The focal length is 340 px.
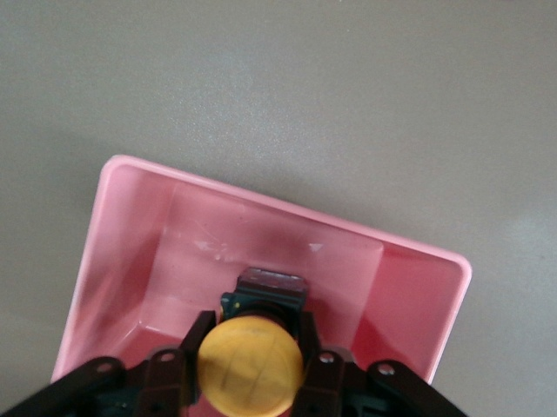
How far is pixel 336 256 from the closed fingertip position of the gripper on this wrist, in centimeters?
6.5

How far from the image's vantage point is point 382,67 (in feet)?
0.622

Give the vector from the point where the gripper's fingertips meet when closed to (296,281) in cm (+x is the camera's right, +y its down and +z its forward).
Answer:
(1.9, -2.1, 1.8)

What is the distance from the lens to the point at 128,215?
145 millimetres

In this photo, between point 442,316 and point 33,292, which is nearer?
point 442,316

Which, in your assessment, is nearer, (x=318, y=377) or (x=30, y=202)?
(x=318, y=377)

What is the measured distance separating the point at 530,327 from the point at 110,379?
0.239m

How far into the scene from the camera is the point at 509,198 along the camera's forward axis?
0.202 meters

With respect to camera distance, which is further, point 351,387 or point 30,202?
point 30,202

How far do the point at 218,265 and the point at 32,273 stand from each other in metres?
0.108

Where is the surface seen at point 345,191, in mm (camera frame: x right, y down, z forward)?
(38, -11, 197)

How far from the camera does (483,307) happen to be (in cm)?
20.9

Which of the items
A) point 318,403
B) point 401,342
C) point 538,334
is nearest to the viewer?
point 318,403

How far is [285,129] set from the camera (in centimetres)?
19.1

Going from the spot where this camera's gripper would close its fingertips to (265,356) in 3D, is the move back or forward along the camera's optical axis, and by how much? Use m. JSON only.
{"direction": "back", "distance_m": 0.047}

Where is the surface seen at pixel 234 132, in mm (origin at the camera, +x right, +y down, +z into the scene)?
(-26, -44, 190)

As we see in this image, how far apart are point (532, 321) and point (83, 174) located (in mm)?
287

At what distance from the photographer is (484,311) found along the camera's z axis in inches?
8.25

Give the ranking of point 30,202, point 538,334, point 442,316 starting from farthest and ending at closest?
point 538,334 → point 30,202 → point 442,316

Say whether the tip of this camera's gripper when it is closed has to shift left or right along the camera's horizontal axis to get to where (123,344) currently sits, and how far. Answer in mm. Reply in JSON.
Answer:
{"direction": "left", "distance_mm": 74}

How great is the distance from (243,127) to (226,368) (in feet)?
0.412

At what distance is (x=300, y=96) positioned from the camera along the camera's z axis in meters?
0.189

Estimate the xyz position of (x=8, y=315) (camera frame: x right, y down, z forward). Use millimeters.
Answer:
(-160, 62, 195)

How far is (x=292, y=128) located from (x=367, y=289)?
106mm

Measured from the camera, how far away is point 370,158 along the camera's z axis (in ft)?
0.640

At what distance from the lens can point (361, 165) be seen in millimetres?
195

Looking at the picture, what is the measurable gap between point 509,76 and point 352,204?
0.384 ft
